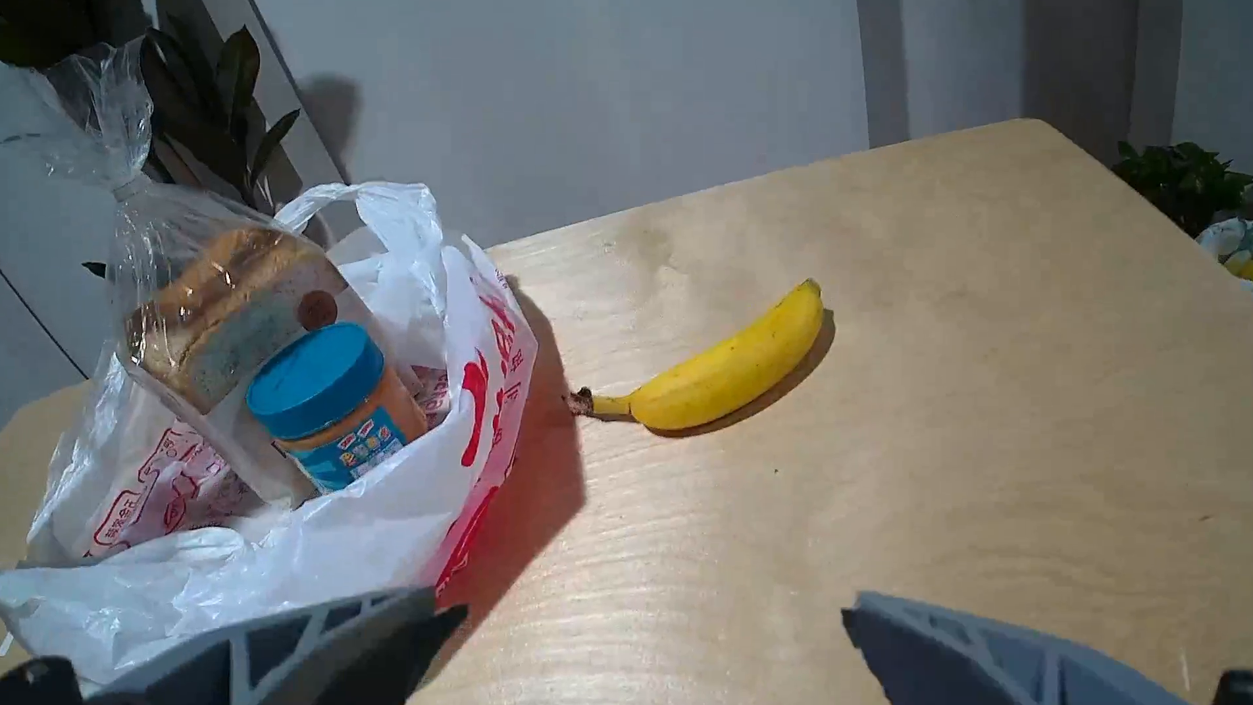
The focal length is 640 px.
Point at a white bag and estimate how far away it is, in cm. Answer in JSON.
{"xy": [402, 523], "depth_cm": 26.4}
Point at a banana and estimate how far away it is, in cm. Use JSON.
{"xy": [735, 369], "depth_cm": 32.9}
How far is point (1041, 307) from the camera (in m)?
0.34
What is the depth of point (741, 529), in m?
0.29
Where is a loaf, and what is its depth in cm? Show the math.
Location: (261, 287)
Edge pixels: (147, 371), (316, 248)
Span in the image = √((316 − 147)² + (371 − 248)²) = 209 px
Actual span ≈ 11.4 cm
Distance = focal length × actual span / span in the image = 640 × 11.4 / 209 = 34.9 cm
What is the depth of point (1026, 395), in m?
0.30
